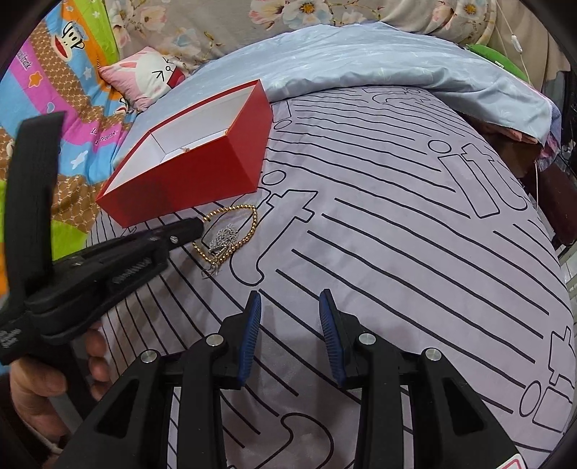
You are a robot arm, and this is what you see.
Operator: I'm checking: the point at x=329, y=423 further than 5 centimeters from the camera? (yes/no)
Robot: Yes.
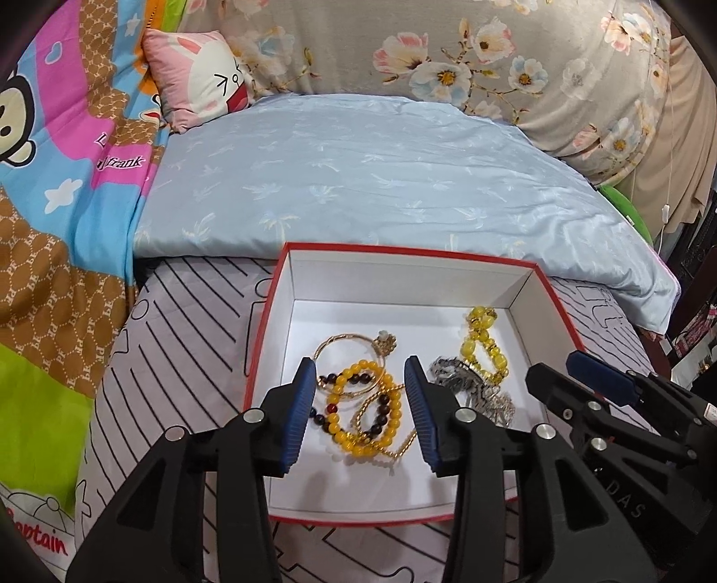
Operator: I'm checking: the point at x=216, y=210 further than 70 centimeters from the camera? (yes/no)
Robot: No.
